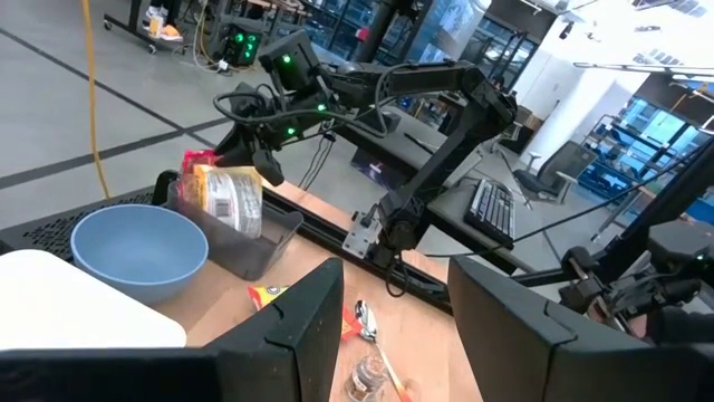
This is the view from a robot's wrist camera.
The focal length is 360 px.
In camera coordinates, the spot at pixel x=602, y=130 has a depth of 450.0 cm.
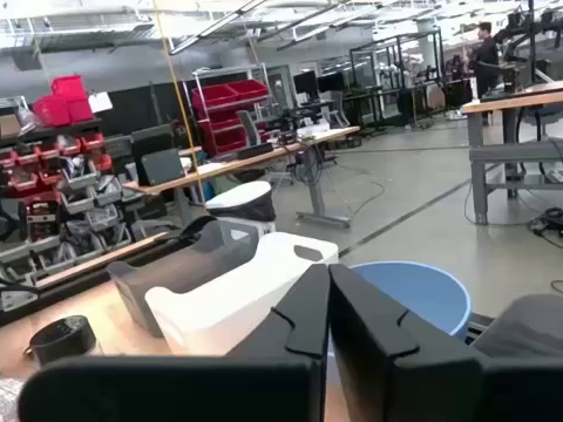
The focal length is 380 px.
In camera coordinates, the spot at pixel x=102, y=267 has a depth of 76.2 cm.
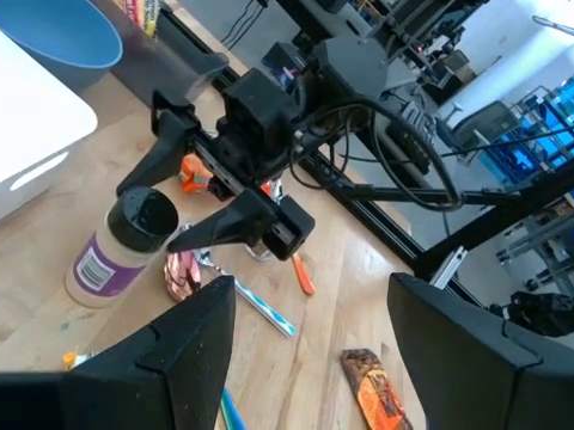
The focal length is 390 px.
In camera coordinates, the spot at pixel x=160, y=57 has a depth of 48.3 cm.
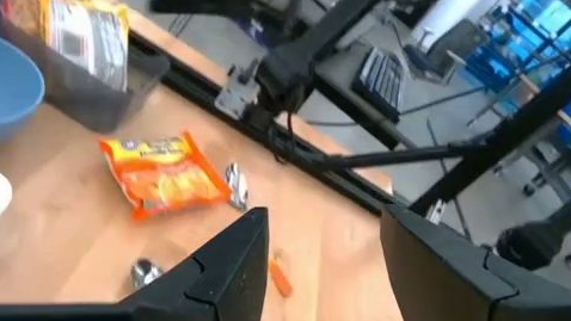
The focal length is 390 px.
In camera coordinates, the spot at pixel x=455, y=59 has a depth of 414.1 cm.
